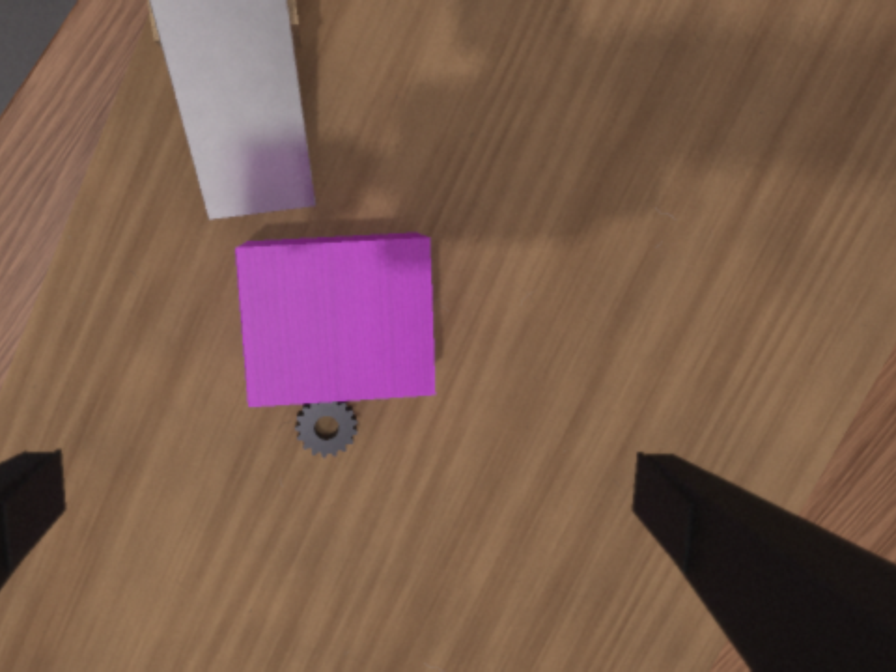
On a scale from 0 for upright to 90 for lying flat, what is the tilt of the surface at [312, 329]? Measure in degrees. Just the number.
90
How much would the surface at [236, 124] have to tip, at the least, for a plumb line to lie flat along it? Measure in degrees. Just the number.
55
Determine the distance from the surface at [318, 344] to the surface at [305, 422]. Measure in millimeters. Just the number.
57
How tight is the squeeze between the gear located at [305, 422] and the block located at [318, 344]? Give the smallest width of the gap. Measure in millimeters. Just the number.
8
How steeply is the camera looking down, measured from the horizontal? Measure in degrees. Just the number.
76
